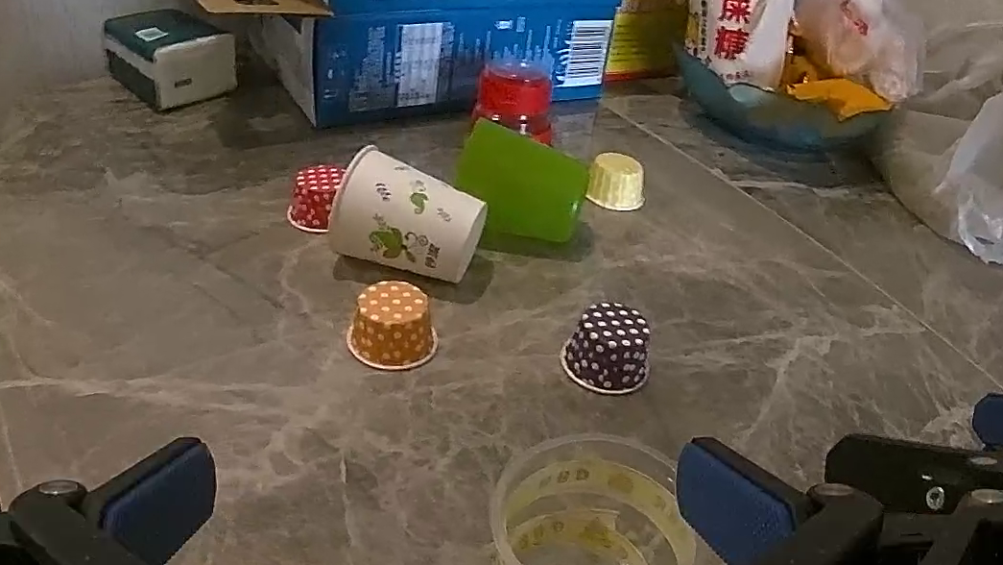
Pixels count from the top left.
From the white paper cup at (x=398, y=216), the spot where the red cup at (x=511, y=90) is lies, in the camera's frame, 7.9 cm right, 11.2 cm up and 14.0 cm forward.
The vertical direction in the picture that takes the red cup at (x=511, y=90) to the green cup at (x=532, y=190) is down.
